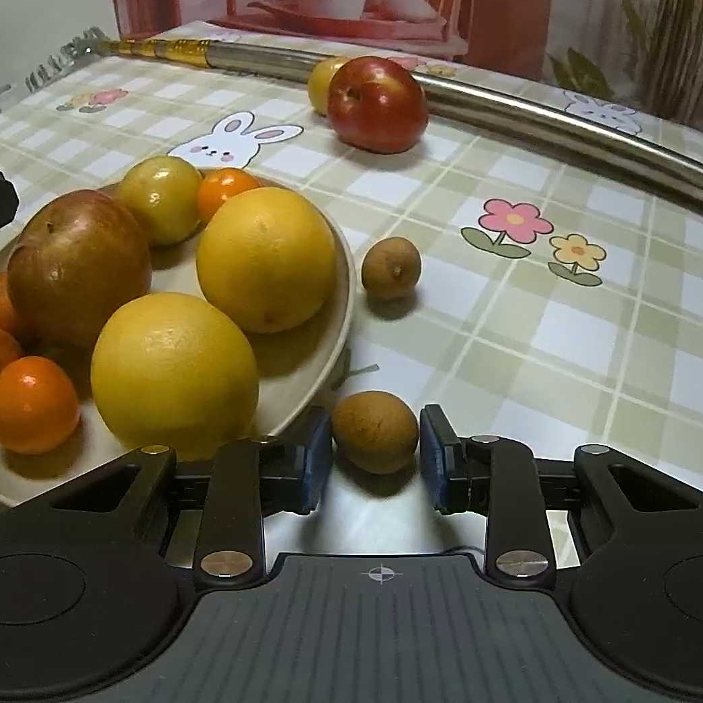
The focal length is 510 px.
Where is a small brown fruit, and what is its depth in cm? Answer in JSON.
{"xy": [374, 428], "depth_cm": 14.0}
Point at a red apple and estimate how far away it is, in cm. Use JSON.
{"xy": [378, 109], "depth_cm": 30.1}
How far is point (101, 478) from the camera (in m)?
0.075
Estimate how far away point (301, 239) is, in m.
0.189
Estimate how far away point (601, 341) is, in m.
0.220
